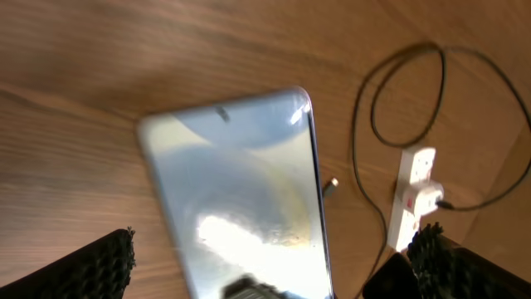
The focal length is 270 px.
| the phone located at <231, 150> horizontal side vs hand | left |
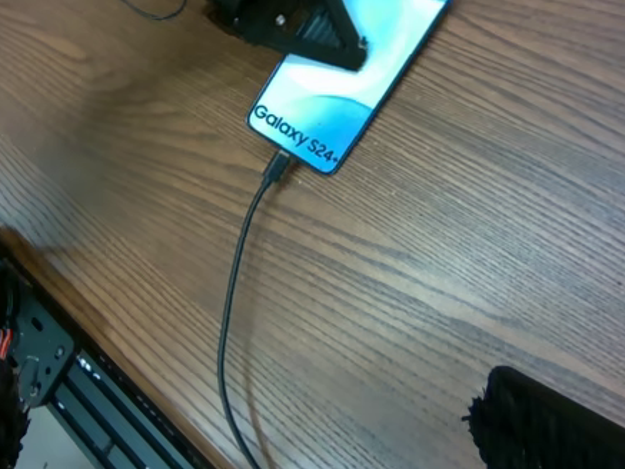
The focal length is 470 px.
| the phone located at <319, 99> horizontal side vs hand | right |
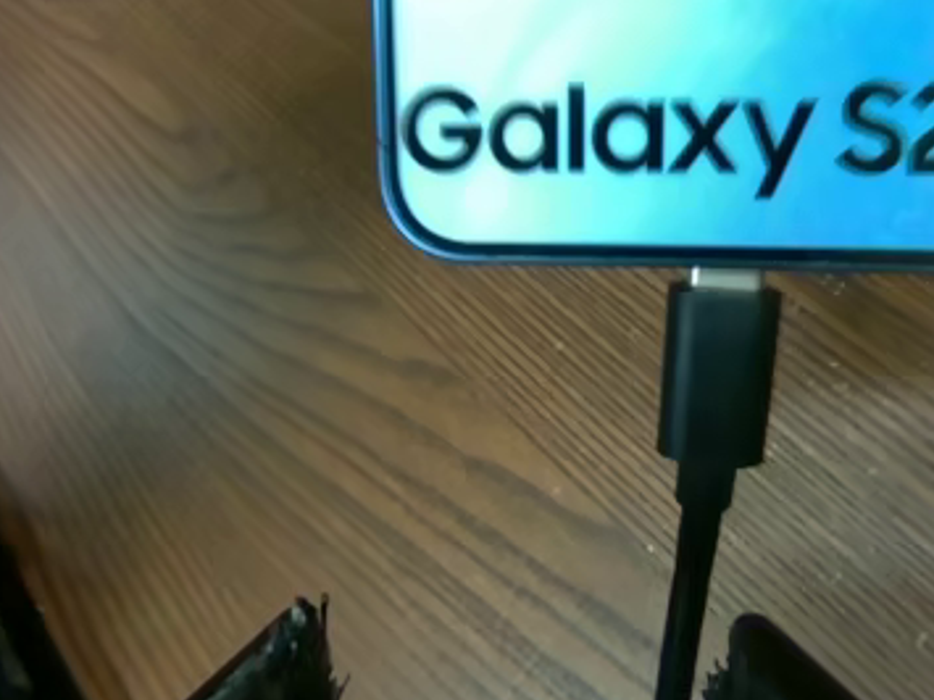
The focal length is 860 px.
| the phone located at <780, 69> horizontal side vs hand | right |
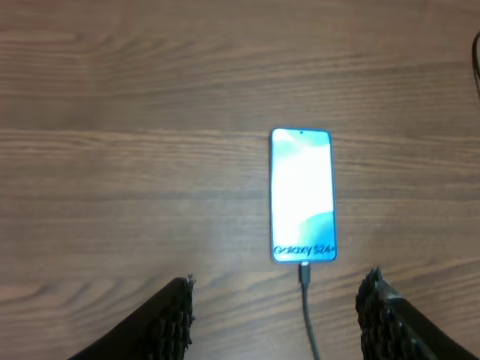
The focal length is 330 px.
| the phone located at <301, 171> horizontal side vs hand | right |
